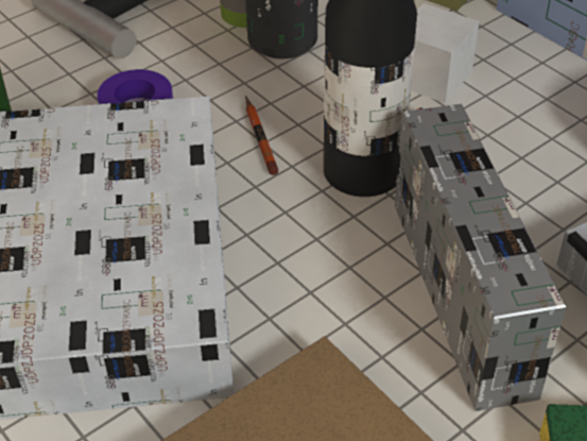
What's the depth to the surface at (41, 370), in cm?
57.2
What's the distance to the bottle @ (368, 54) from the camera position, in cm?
64.4
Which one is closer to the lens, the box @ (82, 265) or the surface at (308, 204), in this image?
box @ (82, 265)
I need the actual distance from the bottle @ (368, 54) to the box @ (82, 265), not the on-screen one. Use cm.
22.2
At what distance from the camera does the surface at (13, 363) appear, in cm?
56.5
